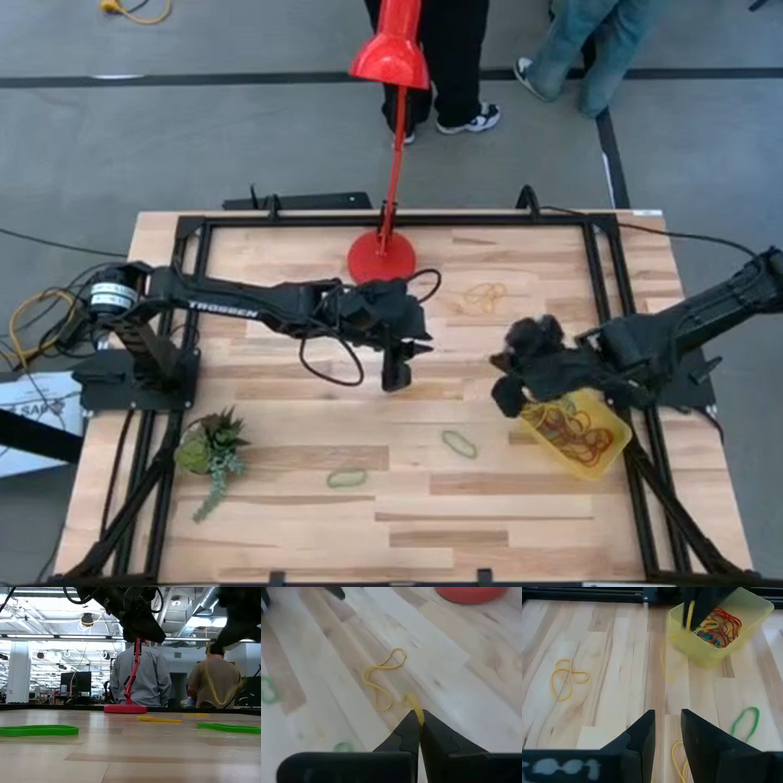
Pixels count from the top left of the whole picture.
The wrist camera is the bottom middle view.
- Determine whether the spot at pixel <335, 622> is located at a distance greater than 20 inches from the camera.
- No
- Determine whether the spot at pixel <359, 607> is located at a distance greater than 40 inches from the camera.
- No
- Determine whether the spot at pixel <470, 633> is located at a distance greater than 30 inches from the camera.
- No
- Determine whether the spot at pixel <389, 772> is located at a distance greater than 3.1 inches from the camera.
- No
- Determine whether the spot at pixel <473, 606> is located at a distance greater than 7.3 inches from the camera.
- Yes
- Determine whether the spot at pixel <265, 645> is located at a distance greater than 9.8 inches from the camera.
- Yes
